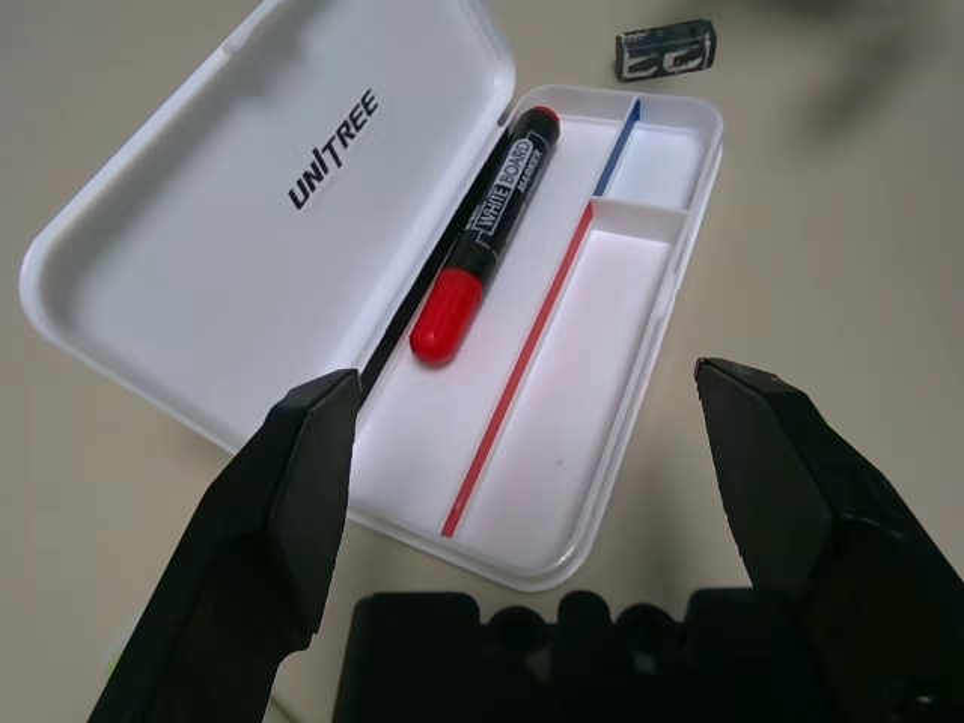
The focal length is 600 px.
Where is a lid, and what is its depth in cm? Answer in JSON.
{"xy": [246, 252], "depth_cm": 17.1}
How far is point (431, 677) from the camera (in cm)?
6.0
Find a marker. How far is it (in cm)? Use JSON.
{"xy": [479, 247], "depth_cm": 21.1}
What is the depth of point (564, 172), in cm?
24.2
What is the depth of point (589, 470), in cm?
17.7
